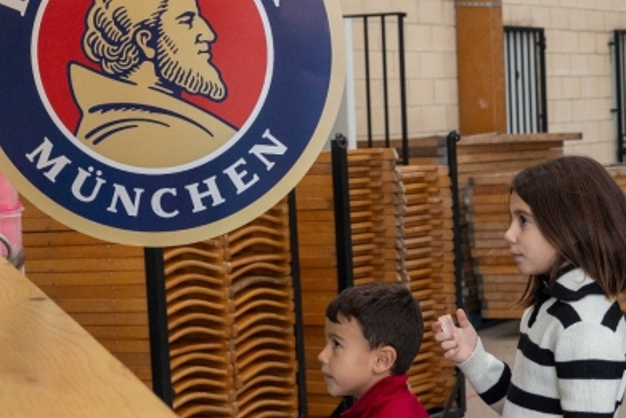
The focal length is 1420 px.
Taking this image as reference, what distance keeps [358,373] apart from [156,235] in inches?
22.1

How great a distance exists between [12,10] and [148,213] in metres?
0.48

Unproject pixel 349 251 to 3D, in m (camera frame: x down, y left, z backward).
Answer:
(0.19, -0.16, -6.26)

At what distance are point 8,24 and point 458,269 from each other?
4.71 meters

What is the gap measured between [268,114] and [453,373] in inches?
167

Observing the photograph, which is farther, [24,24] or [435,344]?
[435,344]

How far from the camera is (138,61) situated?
2739 millimetres

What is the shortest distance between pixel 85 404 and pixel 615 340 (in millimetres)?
1895

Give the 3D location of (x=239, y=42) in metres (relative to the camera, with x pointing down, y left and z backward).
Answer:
(-0.33, 0.14, -2.79)

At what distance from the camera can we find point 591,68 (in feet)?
45.9

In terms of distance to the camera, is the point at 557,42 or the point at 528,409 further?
the point at 557,42

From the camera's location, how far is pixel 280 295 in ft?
19.5

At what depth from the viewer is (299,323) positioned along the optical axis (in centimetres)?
598

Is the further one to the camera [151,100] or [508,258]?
[508,258]

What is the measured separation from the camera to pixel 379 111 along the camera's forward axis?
11052 mm

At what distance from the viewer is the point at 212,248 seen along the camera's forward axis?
5.62 metres

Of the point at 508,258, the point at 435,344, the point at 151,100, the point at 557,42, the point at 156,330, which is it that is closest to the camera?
the point at 151,100

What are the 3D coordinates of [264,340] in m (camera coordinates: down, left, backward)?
(0.54, 0.20, -5.88)

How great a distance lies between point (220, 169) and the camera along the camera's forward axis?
2723mm

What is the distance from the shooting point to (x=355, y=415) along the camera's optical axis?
293cm

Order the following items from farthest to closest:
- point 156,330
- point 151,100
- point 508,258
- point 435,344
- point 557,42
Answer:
point 557,42 > point 508,258 > point 435,344 > point 156,330 > point 151,100

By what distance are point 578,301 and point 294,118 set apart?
28.7 inches

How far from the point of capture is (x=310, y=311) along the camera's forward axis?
643cm
